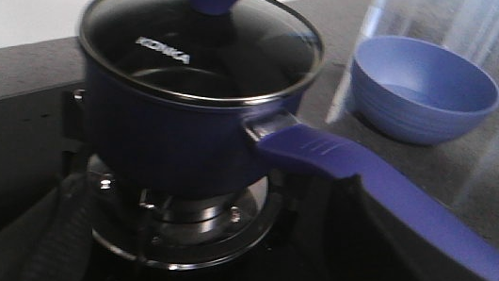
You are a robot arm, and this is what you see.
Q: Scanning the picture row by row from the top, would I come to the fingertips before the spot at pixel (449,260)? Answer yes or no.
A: Yes.
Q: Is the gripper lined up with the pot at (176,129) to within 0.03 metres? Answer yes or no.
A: No
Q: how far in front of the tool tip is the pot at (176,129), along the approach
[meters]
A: The remaining forward travel before the fingers are even with the pot at (176,129) is 0.143 metres.
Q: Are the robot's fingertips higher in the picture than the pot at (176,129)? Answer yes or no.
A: No.
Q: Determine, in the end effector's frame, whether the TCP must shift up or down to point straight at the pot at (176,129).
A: For pointing at the pot at (176,129), the required vertical shift in the gripper's own frame is down.
